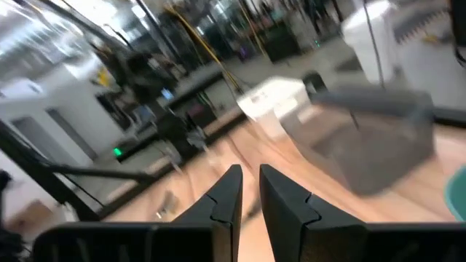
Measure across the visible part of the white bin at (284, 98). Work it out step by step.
Actual size ≈ 15.1 cm
Edges: (255, 122), (298, 79)
Apparent size = √((298 - 255)² + (122 - 79)²) = 61 px
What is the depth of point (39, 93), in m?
4.22
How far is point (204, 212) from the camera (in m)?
0.06
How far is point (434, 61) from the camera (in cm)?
196.6
